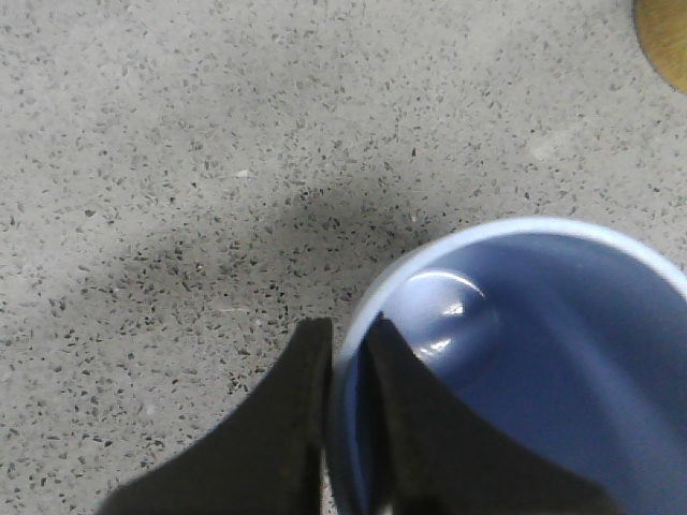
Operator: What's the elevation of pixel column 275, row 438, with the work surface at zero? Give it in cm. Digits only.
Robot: 14.1
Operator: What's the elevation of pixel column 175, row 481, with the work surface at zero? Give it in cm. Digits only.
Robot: 14.9
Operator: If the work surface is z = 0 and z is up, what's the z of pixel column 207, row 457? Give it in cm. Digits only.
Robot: 14.4
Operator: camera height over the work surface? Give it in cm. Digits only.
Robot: 21.7
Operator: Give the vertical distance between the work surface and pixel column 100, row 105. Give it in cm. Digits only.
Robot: 0.0
